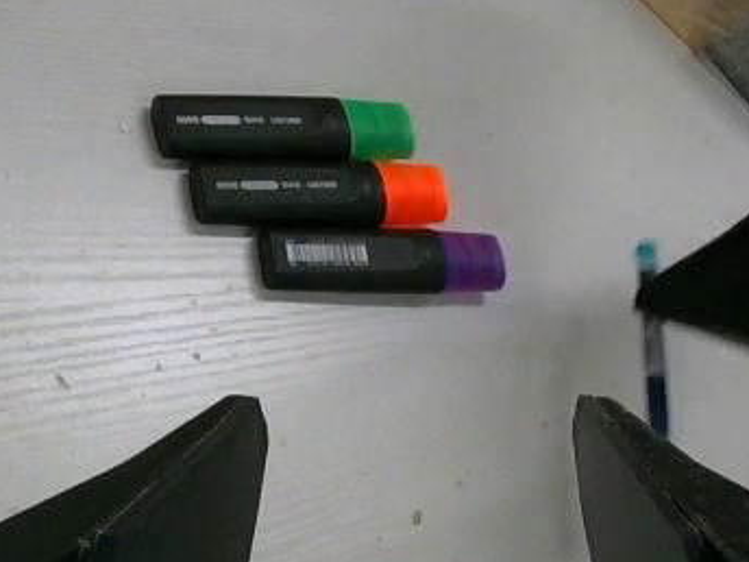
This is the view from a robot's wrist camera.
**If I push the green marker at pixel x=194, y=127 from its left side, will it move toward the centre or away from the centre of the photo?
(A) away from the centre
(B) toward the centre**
(B)

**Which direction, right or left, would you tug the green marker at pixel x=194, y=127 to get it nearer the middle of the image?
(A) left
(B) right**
(B)

